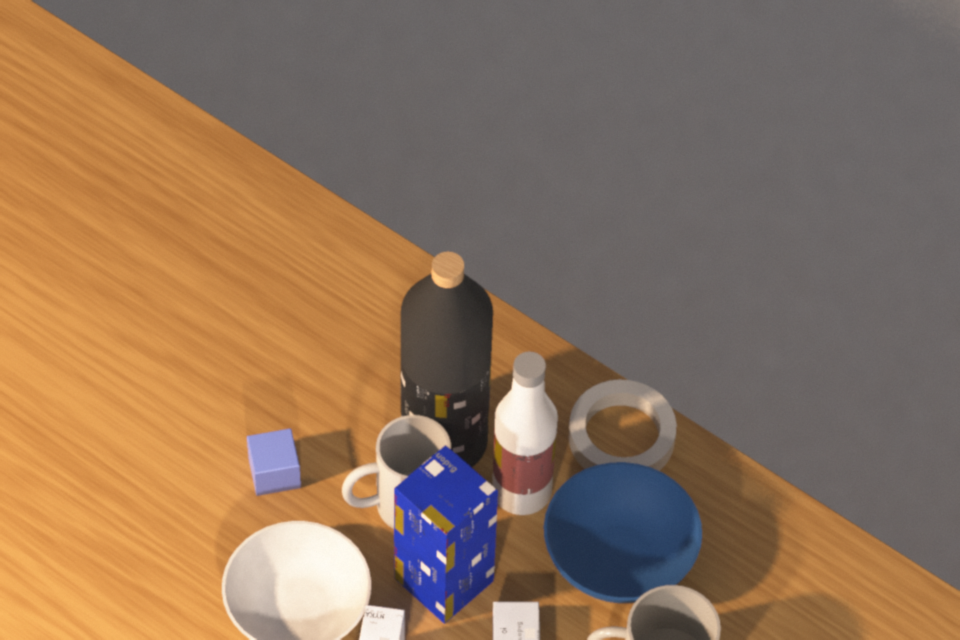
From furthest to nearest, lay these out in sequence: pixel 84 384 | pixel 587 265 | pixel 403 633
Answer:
pixel 587 265 → pixel 84 384 → pixel 403 633

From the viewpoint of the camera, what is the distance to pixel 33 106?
11.241 ft

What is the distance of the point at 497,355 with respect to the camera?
3263 millimetres

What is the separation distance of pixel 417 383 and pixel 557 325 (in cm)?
132.0

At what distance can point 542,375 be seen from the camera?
2.983 meters

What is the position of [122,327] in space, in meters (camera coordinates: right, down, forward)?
(-0.368, 0.008, 3.273)

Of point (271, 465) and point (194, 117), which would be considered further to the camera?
point (194, 117)

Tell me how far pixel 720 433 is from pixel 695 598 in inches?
49.62

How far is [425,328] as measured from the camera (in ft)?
9.790

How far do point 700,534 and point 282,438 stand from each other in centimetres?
42.4

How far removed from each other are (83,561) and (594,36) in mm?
1744

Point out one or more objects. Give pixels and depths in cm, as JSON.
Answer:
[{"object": "bottle", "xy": [525, 440], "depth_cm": 304.3}, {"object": "block", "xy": [273, 462], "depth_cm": 313.7}]

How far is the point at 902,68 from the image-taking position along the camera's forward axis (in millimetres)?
4620

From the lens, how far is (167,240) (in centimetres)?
333.4

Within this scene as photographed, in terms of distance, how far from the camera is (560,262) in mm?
4422

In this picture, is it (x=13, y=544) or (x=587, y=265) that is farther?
(x=587, y=265)

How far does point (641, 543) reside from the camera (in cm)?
314.1

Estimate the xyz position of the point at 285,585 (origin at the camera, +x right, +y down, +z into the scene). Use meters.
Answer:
(-0.190, 0.260, 3.108)
